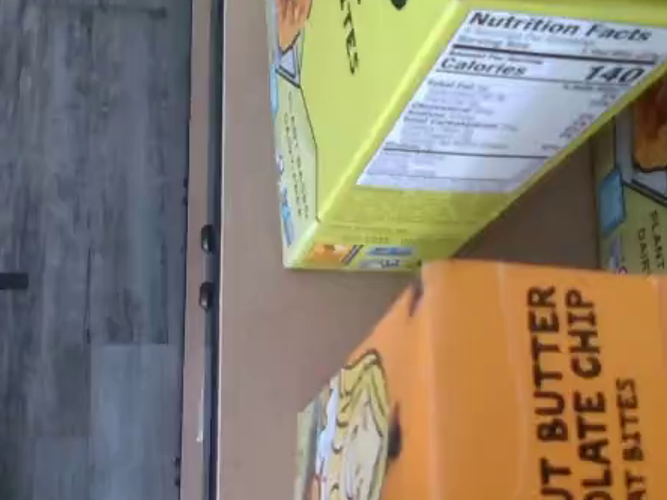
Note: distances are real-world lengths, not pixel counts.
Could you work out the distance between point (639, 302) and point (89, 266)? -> 0.921 m
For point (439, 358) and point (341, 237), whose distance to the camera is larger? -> point (341, 237)
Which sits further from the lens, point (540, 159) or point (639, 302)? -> point (540, 159)
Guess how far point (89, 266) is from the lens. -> 0.997 m
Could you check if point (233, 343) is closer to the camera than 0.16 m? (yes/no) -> no
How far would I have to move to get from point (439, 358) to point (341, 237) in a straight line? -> 0.129 m
